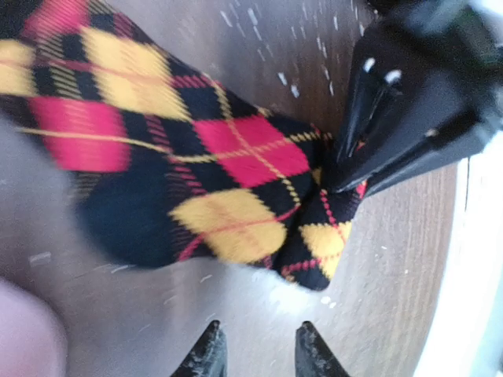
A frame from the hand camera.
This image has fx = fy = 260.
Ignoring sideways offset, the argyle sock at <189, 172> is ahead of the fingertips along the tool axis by 4.4 centimeters.
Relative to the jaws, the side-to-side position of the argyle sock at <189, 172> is 3.2 centimeters to the left.
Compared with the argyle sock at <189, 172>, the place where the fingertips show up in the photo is lower.
